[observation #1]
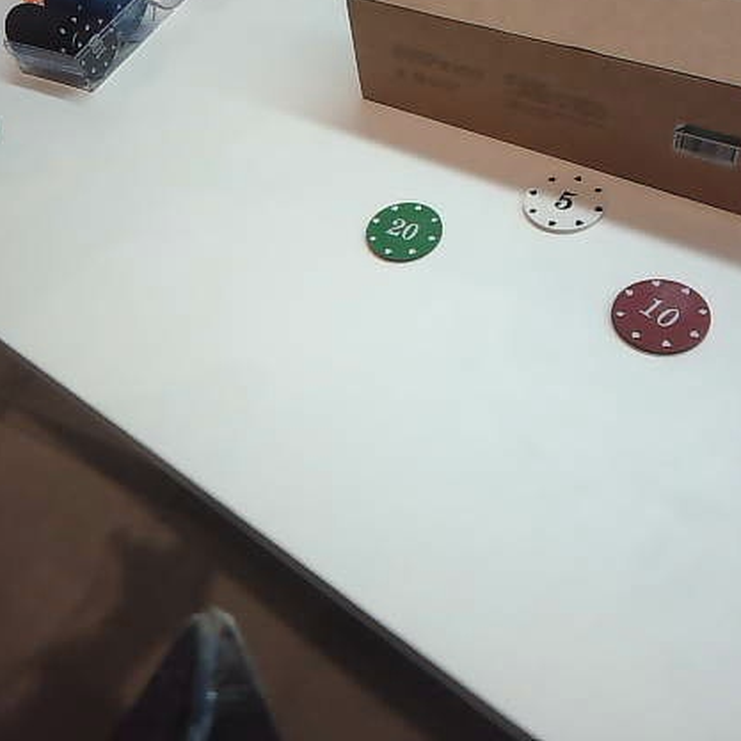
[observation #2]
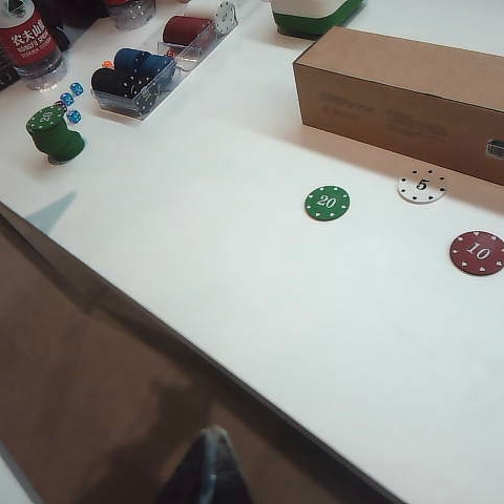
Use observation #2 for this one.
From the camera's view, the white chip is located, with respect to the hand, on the right.
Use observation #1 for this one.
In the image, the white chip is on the right.
